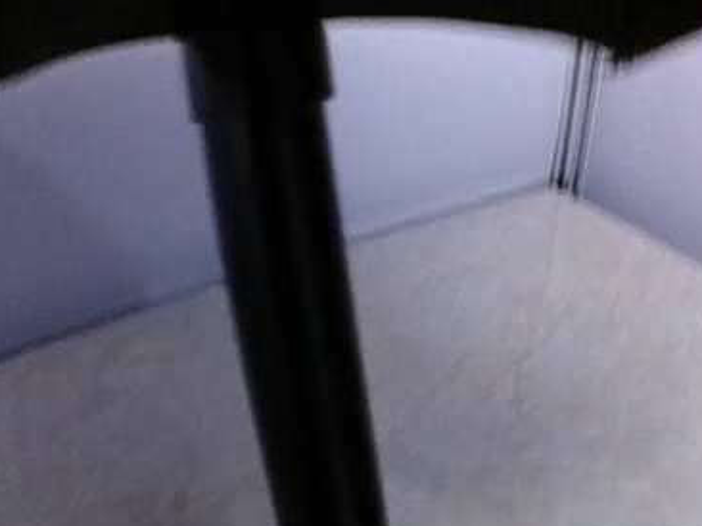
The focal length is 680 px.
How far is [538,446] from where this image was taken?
0.433 metres

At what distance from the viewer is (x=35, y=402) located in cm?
47.2

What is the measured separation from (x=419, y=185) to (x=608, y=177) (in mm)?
270

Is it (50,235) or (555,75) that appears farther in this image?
(555,75)

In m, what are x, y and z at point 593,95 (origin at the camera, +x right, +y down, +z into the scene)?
(0.305, -0.219, 0.811)

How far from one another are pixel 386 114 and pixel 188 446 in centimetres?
39.1

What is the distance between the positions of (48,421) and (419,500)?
0.273 metres

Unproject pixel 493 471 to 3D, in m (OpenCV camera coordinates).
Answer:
(0.092, 0.133, 0.416)

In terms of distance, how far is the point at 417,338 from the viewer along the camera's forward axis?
0.541m

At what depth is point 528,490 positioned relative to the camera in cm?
39.9

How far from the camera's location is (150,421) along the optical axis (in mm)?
456

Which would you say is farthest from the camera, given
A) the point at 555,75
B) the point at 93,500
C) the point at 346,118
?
the point at 555,75

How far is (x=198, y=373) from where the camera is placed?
1.652ft

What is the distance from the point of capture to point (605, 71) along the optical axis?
78.7cm

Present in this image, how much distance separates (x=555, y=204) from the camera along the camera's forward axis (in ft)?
2.529

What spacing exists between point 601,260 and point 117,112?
18.94 inches

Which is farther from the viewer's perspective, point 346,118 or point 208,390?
point 346,118

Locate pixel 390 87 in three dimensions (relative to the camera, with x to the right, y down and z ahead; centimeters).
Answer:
(3.8, -17.6, 66.4)

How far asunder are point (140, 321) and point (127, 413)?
0.391ft

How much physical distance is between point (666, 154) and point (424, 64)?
1.025ft

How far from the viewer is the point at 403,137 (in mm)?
703

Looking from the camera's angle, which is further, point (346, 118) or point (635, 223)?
point (635, 223)

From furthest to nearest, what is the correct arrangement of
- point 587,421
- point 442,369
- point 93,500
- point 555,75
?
1. point 555,75
2. point 442,369
3. point 587,421
4. point 93,500
